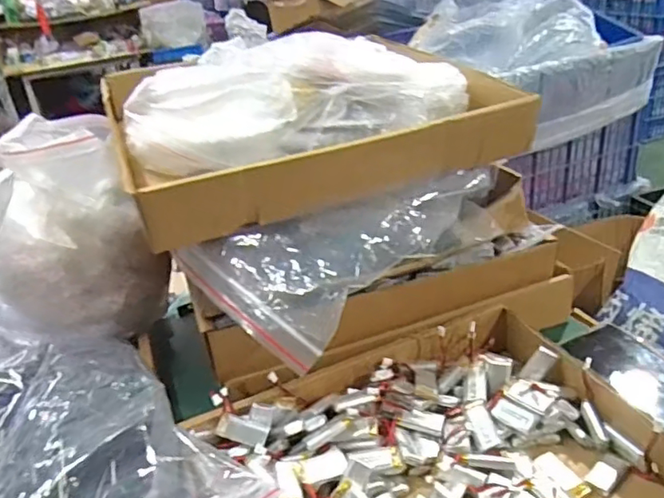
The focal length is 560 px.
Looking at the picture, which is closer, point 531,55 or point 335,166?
point 335,166

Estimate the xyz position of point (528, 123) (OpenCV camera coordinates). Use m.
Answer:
(0.186, -0.119, 0.530)

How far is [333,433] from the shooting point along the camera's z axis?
46.2 centimetres

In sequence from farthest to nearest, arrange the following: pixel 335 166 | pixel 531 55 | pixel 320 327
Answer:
pixel 531 55 → pixel 335 166 → pixel 320 327

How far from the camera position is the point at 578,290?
1258 millimetres

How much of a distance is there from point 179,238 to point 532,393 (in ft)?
1.072

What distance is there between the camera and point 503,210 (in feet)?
1.868

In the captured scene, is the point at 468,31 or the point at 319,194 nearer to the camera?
the point at 319,194

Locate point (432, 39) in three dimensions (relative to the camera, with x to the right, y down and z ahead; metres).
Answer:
(0.263, -0.551, 1.471)

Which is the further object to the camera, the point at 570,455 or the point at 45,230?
the point at 45,230

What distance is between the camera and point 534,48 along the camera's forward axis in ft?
4.587

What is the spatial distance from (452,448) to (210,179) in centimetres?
29.3

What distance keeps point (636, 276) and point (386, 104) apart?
859mm

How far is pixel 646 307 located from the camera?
1.088 meters

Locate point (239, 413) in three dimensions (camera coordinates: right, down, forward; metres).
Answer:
(-0.081, 0.143, 0.487)

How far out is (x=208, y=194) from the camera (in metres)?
0.447

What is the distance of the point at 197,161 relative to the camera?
532 millimetres

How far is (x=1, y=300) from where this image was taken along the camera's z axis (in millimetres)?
573

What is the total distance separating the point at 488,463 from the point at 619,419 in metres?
0.117

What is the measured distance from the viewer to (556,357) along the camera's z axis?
1.656 ft

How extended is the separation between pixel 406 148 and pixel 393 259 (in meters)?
0.099

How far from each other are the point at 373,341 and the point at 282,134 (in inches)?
8.67

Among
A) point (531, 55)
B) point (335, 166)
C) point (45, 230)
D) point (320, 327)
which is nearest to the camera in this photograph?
point (320, 327)
